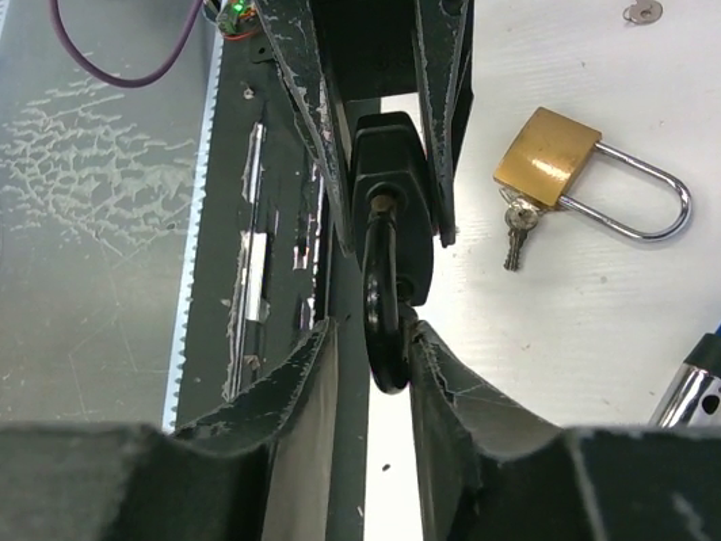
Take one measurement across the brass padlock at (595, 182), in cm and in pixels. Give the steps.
Actual size: about 11.1 cm
Opposite edges: (514, 142), (681, 225)
Size in the image = sqrt((681 - 514)^2 + (225 - 142)^2) = 186 px
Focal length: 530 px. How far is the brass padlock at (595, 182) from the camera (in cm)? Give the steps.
Distance = focal length * actual size / size in the image = 530 * 11.1 / 186 = 31.6 cm
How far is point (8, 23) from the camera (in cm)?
64.2
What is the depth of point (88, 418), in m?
0.44
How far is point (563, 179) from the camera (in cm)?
32.7
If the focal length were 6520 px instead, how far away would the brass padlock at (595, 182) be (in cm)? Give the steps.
Distance = focal length * actual size / size in the image = 6520 * 11.1 / 186 = 389.1 cm
